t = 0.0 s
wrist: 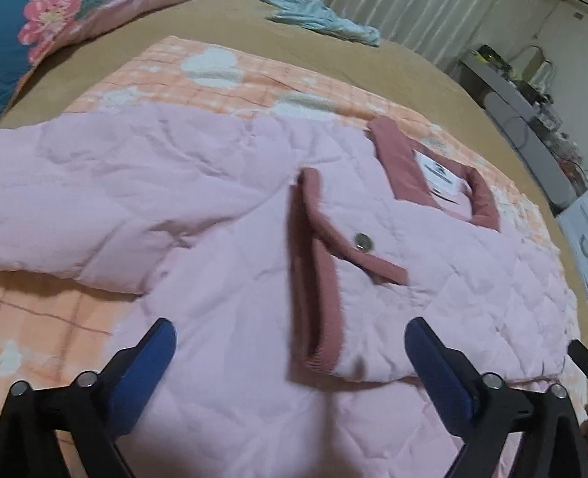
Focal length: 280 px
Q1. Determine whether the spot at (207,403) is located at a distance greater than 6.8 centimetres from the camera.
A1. yes

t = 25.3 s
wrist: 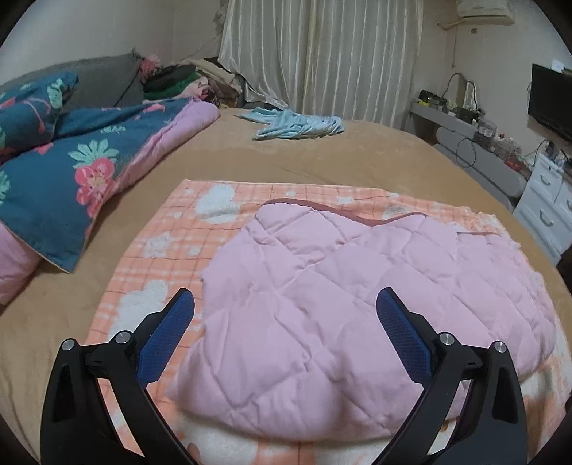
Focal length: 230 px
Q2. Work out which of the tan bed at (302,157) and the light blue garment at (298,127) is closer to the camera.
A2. the tan bed

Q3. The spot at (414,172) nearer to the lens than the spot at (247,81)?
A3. yes

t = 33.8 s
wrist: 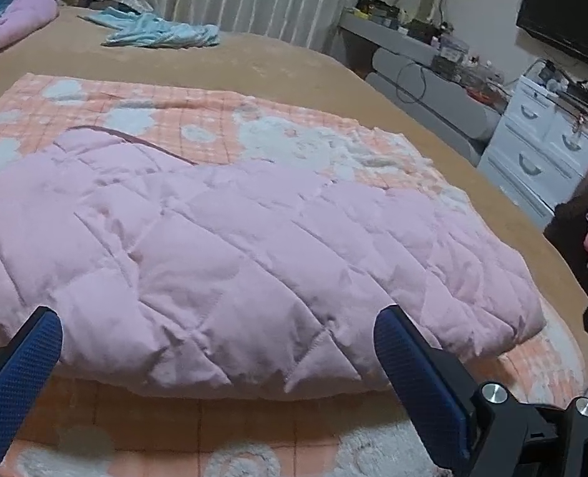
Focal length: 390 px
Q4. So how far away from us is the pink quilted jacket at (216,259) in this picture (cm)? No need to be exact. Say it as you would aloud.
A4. twenty-six centimetres

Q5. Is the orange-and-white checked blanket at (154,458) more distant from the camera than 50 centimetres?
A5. no

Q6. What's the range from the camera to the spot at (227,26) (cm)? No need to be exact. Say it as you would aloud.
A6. two hundred fifty-six centimetres

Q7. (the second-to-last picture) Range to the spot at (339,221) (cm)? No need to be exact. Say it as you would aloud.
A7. twenty-nine centimetres

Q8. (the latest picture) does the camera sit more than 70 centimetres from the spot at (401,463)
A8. no

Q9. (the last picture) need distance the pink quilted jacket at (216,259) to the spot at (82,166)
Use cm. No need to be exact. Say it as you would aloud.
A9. sixteen centimetres

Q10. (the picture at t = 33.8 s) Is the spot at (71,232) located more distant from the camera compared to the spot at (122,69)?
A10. no

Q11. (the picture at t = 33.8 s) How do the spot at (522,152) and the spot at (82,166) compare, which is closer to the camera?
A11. the spot at (82,166)

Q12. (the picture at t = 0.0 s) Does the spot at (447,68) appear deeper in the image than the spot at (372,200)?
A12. yes

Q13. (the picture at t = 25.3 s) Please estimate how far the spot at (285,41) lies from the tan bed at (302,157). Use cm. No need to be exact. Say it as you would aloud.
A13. one hundred ninety-nine centimetres

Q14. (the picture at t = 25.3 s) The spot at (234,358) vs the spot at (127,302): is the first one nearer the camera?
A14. yes

